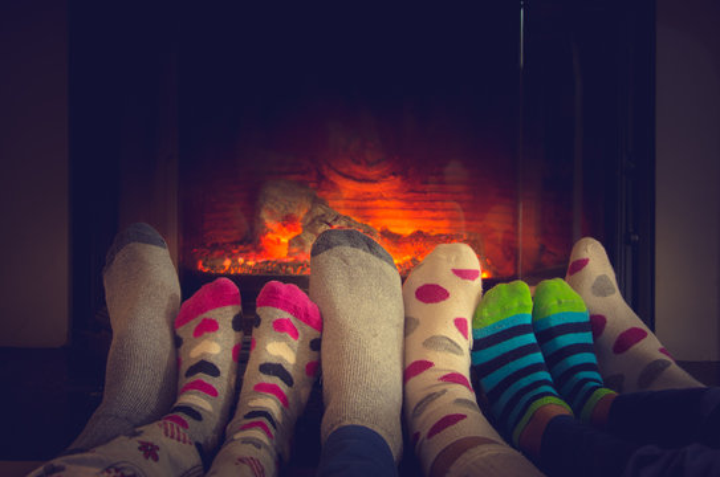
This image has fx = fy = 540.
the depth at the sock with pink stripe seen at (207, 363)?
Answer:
53.8 centimeters
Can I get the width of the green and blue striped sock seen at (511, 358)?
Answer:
7.4 centimeters
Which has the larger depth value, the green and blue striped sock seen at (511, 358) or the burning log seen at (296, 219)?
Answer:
the burning log
